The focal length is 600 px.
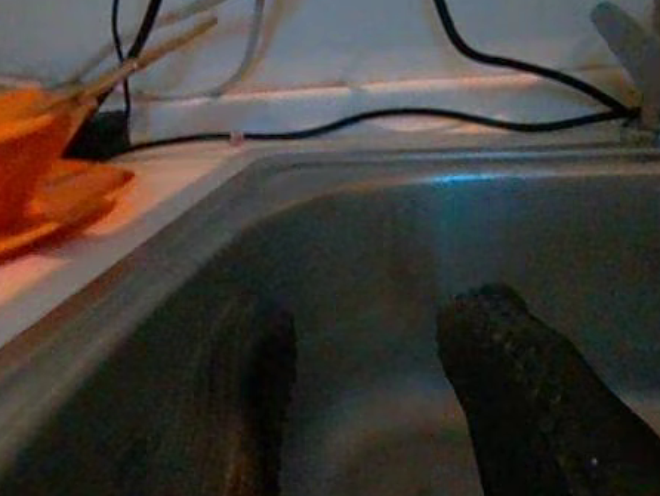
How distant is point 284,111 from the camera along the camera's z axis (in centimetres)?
45.9

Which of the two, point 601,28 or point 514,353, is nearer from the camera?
point 514,353

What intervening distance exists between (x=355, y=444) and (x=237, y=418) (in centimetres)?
32.3

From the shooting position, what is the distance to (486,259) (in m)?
0.366

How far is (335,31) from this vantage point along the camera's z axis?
436 millimetres

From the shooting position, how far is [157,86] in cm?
48.0

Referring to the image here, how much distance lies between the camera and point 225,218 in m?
0.325

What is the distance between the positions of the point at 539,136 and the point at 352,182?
13.1 centimetres

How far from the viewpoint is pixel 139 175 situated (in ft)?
1.355

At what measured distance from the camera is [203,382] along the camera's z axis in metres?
0.072

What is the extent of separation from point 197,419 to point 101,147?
0.448 meters

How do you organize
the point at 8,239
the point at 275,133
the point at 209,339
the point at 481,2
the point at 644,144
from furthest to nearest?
the point at 275,133 → the point at 481,2 → the point at 644,144 → the point at 8,239 → the point at 209,339

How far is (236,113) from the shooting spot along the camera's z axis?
469 millimetres

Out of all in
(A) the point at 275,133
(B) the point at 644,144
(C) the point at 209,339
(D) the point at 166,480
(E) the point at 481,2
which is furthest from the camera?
(A) the point at 275,133

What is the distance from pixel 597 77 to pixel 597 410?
39.1cm

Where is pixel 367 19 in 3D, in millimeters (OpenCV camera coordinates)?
(26, -162, 427)

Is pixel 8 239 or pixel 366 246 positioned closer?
pixel 8 239

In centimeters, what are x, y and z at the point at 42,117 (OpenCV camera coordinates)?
(-13.9, -6.3, 28.8)

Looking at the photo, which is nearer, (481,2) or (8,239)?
(8,239)

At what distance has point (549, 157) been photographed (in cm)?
35.5

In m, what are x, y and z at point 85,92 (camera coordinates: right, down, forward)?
(-0.126, -0.080, 0.307)

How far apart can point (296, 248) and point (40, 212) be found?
0.143 m

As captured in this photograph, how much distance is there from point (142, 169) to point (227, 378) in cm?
38.2
